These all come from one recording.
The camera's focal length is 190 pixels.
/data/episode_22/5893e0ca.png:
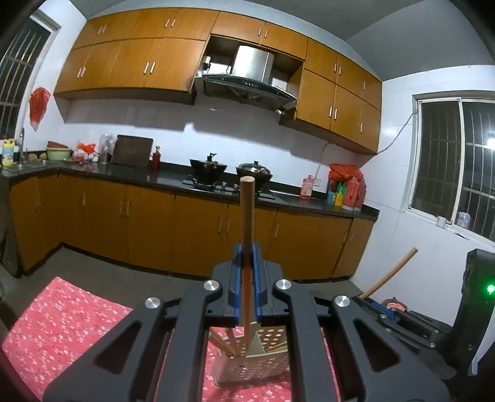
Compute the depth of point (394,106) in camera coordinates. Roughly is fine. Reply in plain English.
I'd estimate 5 ft.
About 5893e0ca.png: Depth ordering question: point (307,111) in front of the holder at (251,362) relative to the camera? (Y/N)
N
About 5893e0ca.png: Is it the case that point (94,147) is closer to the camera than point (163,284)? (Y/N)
N
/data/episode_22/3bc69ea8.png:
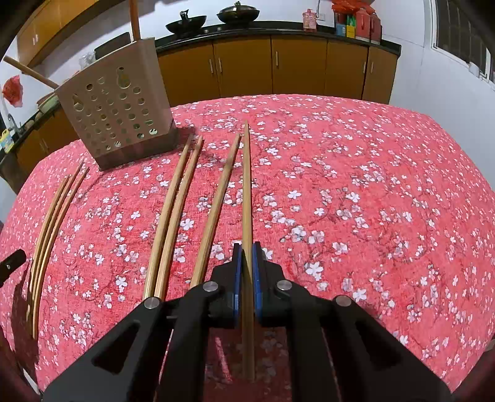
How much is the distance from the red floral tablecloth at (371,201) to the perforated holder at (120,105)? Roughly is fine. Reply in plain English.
Straight line: 1 ft.
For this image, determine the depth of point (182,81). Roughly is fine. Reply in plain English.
3 ft or so.
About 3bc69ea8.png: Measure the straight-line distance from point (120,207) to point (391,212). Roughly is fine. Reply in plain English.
1 ft
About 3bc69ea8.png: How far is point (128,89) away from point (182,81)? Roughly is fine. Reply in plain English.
Roughly 4 ft in a straight line.
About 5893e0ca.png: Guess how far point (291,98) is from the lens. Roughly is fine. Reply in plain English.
Around 5 ft.
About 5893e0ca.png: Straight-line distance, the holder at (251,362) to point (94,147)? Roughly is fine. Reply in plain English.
Somewhere around 7 ft.
